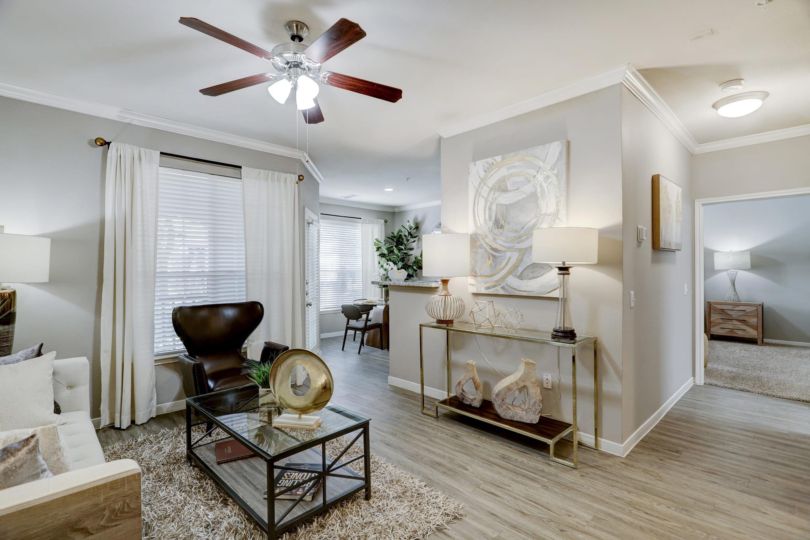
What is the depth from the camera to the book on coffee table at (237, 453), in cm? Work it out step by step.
Edge pixels: (216, 462), (254, 453)
True size across the view ≈ 25.6 cm
Apparent size = √((254 − 216)² + (462 − 453)²) = 39 px
Focal length ≈ 390 px
Depth = focal length × true size ÷ apparent size = 390 × 25.6 ÷ 39 = 256.0 cm
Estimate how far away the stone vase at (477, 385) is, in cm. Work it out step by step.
Edge pixels: (469, 360), (471, 405)
True size across the view ≈ 37.3 cm
Apparent size = √((471 − 469)² + (405 − 360)²) = 45 px
Depth = focal length × true size ÷ apparent size = 390 × 37.3 ÷ 45 = 323.3 cm
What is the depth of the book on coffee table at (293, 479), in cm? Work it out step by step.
Edge pixels: (274, 483), (320, 483)
True size across the view ≈ 26.0 cm
Apparent size = 320 − 274 = 46 px
Depth = focal length × true size ÷ apparent size = 390 × 26.0 ÷ 46 = 220.4 cm
